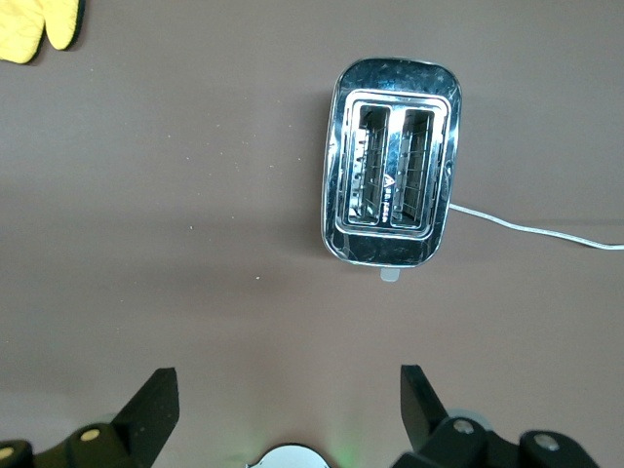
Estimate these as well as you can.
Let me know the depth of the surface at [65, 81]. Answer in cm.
approximately 60.8 cm
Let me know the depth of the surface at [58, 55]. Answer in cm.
approximately 60.2 cm
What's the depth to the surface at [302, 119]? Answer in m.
approximately 0.606 m
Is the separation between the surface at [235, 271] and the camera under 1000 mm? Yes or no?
yes
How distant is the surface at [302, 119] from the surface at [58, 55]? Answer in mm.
approximately 406 mm
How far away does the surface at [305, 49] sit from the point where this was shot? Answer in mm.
approximately 587 mm
